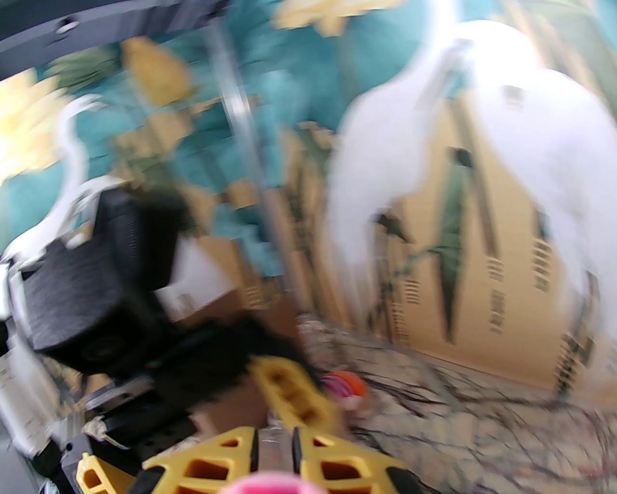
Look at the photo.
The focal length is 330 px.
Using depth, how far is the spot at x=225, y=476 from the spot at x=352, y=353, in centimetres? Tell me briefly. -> It's about 66.6 centimetres.
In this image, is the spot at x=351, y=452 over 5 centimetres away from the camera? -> yes
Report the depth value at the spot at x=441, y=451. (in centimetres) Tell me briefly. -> The depth is 35.2 centimetres.
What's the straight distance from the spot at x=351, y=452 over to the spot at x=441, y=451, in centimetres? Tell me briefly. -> Estimated: 43.8 centimetres.
